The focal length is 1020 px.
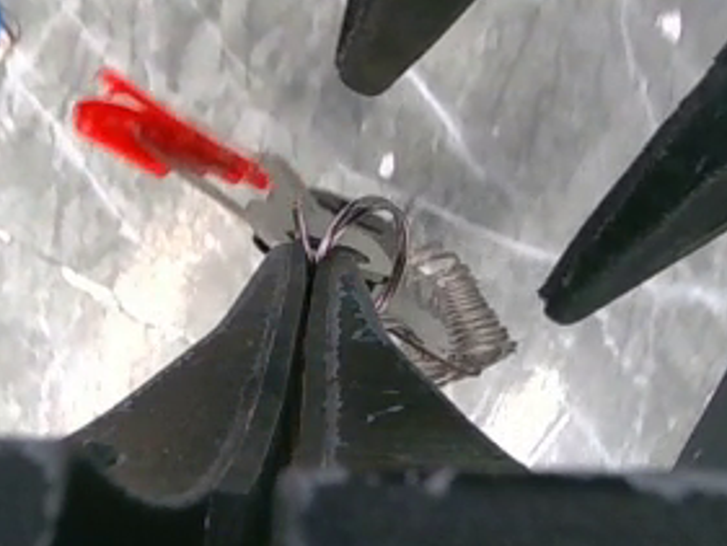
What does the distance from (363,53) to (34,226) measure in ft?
0.713

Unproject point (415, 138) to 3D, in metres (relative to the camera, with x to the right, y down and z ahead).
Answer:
(0.018, -0.046, 0.341)

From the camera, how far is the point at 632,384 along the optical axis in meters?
0.349

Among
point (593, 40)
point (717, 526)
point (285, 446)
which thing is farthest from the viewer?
point (593, 40)

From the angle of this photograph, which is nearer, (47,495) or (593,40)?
(47,495)

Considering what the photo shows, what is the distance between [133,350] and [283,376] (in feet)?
0.865

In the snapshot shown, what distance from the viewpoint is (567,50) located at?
33.6cm

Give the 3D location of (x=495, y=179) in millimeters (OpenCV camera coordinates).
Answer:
(45, -32, 342)

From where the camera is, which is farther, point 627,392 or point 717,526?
point 627,392

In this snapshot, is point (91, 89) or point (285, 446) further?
point (91, 89)

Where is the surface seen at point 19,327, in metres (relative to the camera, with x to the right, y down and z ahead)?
(-0.118, 0.018, 0.351)

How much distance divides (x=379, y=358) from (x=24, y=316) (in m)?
0.275

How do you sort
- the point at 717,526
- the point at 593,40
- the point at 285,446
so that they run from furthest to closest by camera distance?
the point at 593,40 → the point at 285,446 → the point at 717,526

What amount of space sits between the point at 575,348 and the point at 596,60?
0.097 metres

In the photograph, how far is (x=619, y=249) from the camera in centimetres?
13.4

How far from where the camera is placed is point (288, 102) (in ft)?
1.116

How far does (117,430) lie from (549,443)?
0.284 metres

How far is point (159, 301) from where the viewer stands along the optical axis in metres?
0.349

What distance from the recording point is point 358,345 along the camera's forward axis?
0.105m

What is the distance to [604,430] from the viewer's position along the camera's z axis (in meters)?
0.351

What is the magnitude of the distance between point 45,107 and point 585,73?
185 mm

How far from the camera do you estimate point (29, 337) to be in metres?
0.351

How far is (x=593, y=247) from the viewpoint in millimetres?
136
